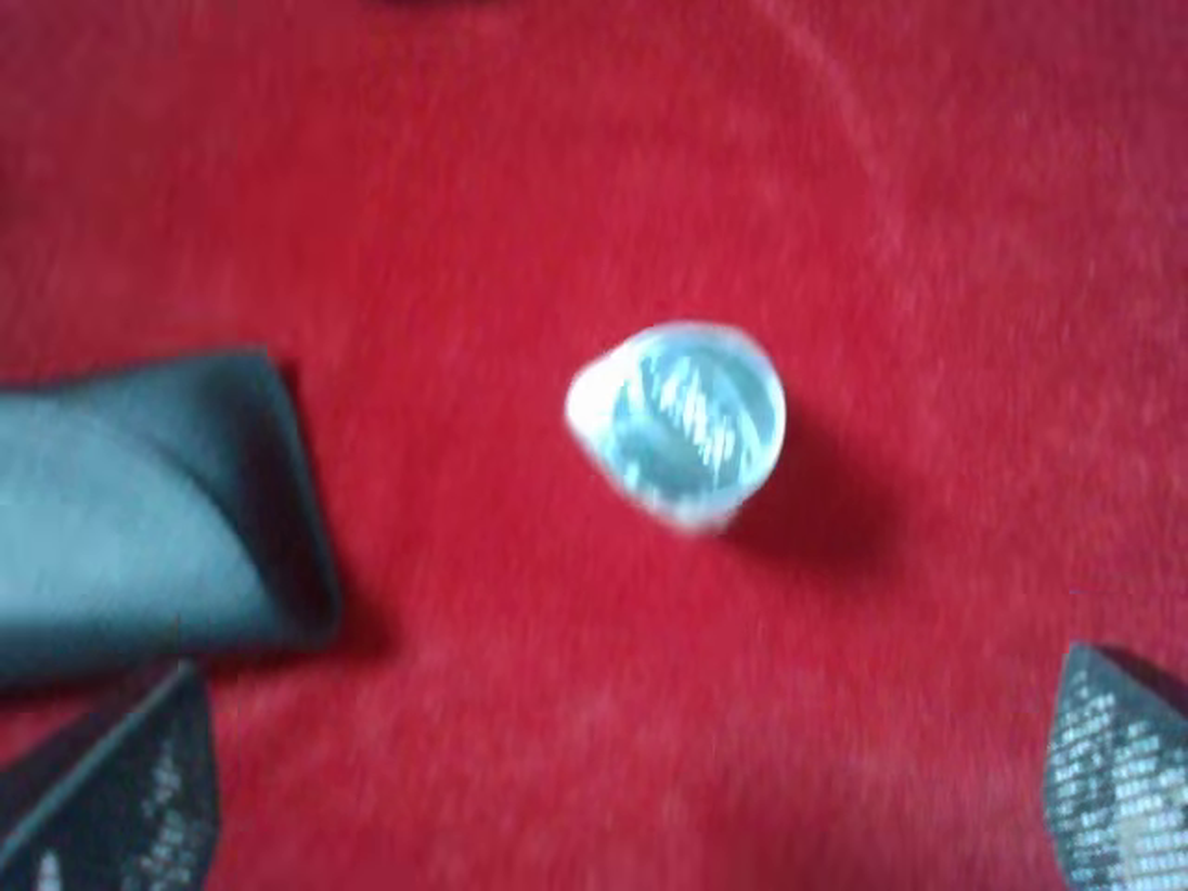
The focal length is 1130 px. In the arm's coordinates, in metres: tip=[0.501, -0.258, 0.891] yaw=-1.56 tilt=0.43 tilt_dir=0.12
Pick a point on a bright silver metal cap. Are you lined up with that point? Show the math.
Bright silver metal cap: pixel (674, 413)
Where the gripper would land: (618, 591)
Error right in the picture ~ 0.009 m
Error up in the picture ~ 0.038 m
Picture right, in the arm's axes = (cos(yaw), sin(yaw)) = (cos(-1.56), sin(-1.56)) = (0.011, -1.000)
Picture up, in the arm's axes = (-sin(yaw), cos(yaw)) = (1.000, 0.011)
Move = error right * picture right + error up * picture up = 0.009 * (0.011, -1.000) + 0.038 * (1.000, 0.011) = (0.038, -0.009) m
New position = tip + move = (0.501, -0.258) + (0.038, -0.009) = (0.539, -0.267) m
Length of the move = sqrt(0.038**2 + (-0.009)**2) = 0.039 m
Lined up (within 0.02 m)? 0.039 >= 0.02, so no
